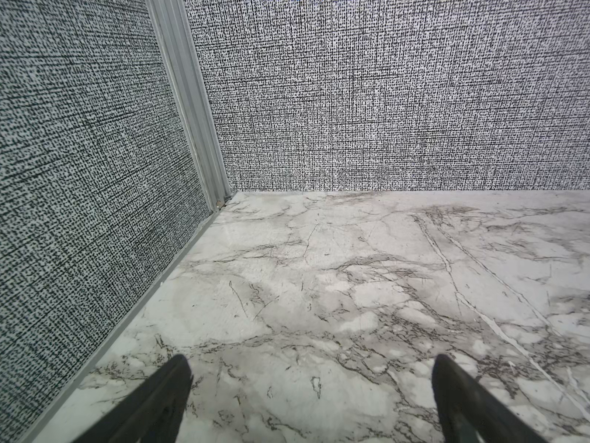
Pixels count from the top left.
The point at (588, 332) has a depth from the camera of 20.6 centimeters.
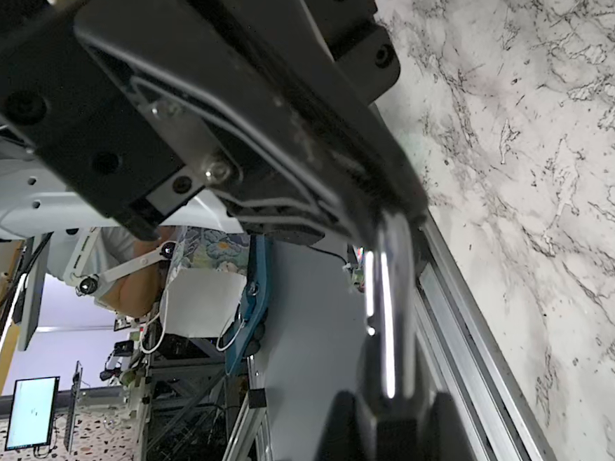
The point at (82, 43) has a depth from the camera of 10.7 centimeters.
